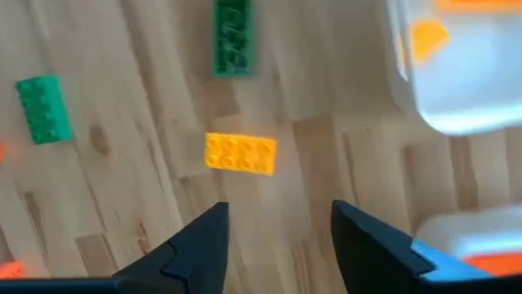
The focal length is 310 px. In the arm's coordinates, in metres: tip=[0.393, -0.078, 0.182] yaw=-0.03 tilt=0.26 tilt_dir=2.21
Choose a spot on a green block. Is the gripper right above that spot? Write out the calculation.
Green block: at (38, 90)
Going straight down, the gripper lands at: (297, 149)
Error right in the image ≈ -0.249 m
Error up in the image ≈ 0.055 m
Image right, in the arm's axes = (cos(yaw), sin(yaw)) = (cos(-0.03), sin(-0.03)) = (1.000, -0.030)
Image up, in the arm's axes = (-sin(yaw), cos(yaw)) = (0.030, 1.000)
Move = error right × image right + error up × image up = -0.249 × (1.000, -0.030) + 0.055 × (0.030, 1.000) = (-0.247, 0.062) m
Goal = tip + move = (0.393, -0.078) + (-0.247, 0.062) = (0.146, -0.016) m
Length of the move = √((-0.247)² + 0.062²) = 0.255 m
Lined up (within 0.02 m)? 0.255 ≥ 0.02, so no
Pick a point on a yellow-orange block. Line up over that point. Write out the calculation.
Yellow-orange block: at (243, 154)
Going straight down, the gripper lands at: (297, 149)
Error right in the image ≈ -0.049 m
Error up in the image ≈ -0.003 m
Image right, in the arm's axes = (cos(yaw), sin(yaw)) = (cos(-0.03), sin(-0.03)) = (1.000, -0.030)
Image up, in the arm's axes = (-sin(yaw), cos(yaw)) = (0.030, 1.000)
Move = error right × image right + error up × image up = -0.049 × (1.000, -0.030) + (-0.003) × (0.030, 1.000) = (-0.049, -0.002) m
Goal = tip + move = (0.393, -0.078) + (-0.049, -0.002) = (0.344, -0.080) m
Length of the move = √((-0.049)² + (-0.002)²) = 0.049 m
Lined up to begin with (within 0.02 m)? 0.049 ≥ 0.02, so no
